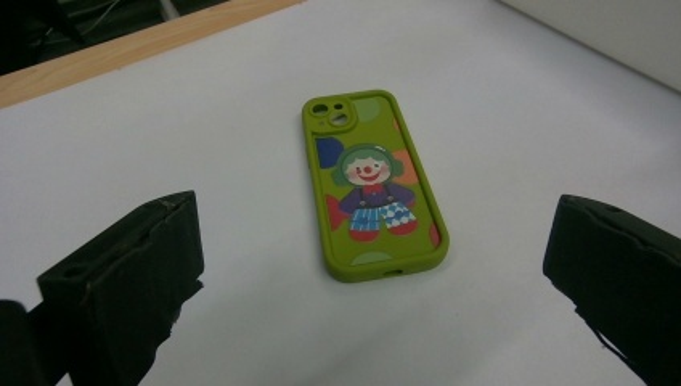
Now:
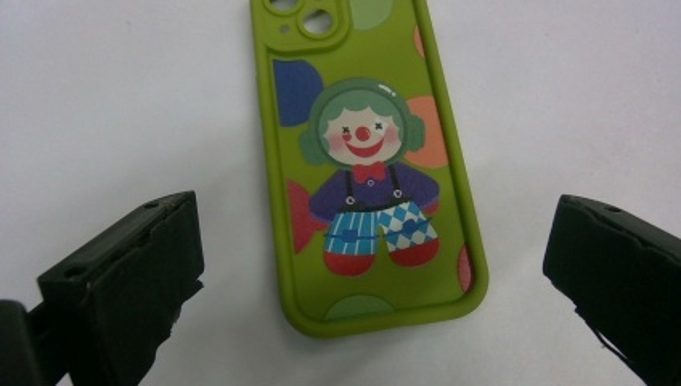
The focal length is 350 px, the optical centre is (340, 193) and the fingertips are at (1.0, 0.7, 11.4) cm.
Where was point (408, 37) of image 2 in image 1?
[390, 124]
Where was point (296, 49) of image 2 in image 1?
[328, 131]
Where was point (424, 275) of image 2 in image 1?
[410, 239]
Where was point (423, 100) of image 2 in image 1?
[401, 152]
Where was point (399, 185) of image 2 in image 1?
[390, 194]
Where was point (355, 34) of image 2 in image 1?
[360, 123]
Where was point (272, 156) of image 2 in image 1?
[316, 183]
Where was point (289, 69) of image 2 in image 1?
[324, 142]
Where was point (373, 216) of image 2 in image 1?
[376, 210]
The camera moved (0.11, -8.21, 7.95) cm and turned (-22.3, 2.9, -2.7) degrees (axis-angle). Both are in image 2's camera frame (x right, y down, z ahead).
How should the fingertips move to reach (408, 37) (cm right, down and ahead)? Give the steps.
Same point in image 1: (390, 124)
Lens distortion: small
Corrected for the turn = (390, 124) rotated by (22.3, -2.9, 2.7) degrees = (386, -34)
Parallax in y = -34 - 37 = -71 px
Pixels from centre = -34 - 193 = -227 px
Depth = (focal length × move down - pixels from centre × move ahead) / parallax = (350 × (-8.21) - (-227) × 7.95) / (-71) = (-2873.5 - (-1804.65)) / (-71) = -1068.85 / (-71) = 15.1 cm
Right of the camera = (x - centre x) × depth / focal length = (408 - 340) × 15.1 / 350 = 2.9 cm
Down from the camera = (y - centre y) × depth / focal length = (37 - 193) × 15.1 / 350 = -6.7 cm
Offset = (right, down, depth) - fingertips = (2.9, -6.7, 15.1) - (1.0, 0.7, 11.4) = (1.9, -7.4, 3.7) cm
If I closed now, would that point be between the fingertips? no
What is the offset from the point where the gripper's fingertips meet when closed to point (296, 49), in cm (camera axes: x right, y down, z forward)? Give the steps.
Same point in image 1: (328, 131)
Lens distortion: small
Corrected for the turn = (328, 131) rotated by (22.3, -2.9, 2.7) degrees = (314, -30)
Parallax in y = -30 - 49 = -79 px
Pixels from centre = -30 - 193 = -223 px
Depth = (focal length × move down - pixels from centre × move ahead) / parallax = (350 × (-8.21) - (-223) × 7.95) / (-79) = (-2873.5 - (-1772.85)) / (-79) = -1100.65 / (-79) = 13.9 cm
Right of the camera = (x - centre x) × depth / focal length = (296 - 340) × 13.9 / 350 = -1.7 cm
Down from the camera = (y - centre y) × depth / focal length = (49 - 193) × 13.9 / 350 = -5.7 cm
Offset = (right, down, depth) - fingertips = (-1.7, -5.7, 13.9) - (1.0, 0.7, 11.4) = (-2.7, -6.4, 2.5) cm
If I closed now, would that point be between the fingertips? no
